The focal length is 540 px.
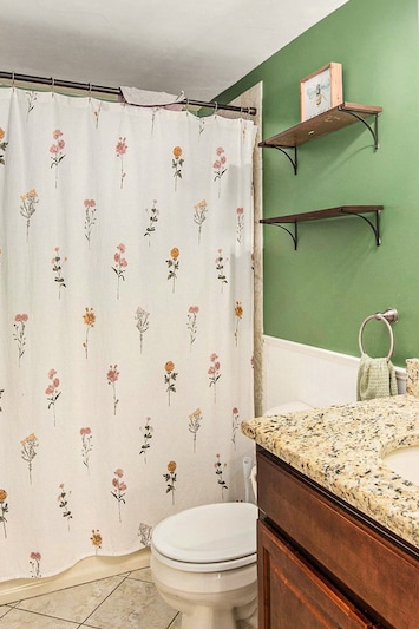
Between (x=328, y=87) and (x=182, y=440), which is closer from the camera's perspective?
(x=328, y=87)

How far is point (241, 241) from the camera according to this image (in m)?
2.60

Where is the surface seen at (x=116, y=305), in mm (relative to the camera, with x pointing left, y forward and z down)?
(392, 2382, -51)

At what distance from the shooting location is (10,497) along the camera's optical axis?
7.61ft

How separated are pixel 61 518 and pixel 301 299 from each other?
134cm

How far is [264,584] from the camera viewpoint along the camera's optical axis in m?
1.38

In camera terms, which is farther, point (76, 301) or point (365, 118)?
point (76, 301)

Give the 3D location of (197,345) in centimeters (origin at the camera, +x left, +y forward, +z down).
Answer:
(5, 254, 13)

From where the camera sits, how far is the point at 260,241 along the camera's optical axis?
2.63 m

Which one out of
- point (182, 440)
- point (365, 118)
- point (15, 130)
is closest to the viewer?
point (365, 118)

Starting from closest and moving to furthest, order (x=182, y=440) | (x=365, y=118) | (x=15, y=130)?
(x=365, y=118), (x=15, y=130), (x=182, y=440)

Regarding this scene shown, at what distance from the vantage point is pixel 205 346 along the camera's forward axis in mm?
2552

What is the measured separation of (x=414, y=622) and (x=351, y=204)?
139 centimetres

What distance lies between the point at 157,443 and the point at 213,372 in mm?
392

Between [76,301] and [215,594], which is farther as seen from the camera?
[76,301]

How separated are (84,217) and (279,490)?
58.0 inches

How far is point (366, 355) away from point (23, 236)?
1415 millimetres

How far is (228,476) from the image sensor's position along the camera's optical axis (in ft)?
8.76

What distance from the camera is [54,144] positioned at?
2.23 meters

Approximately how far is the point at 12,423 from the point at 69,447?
0.25 metres

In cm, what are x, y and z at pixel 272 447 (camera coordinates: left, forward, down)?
(-14, 125, 29)

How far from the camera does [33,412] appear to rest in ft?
7.59

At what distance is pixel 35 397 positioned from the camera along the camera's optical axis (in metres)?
2.31
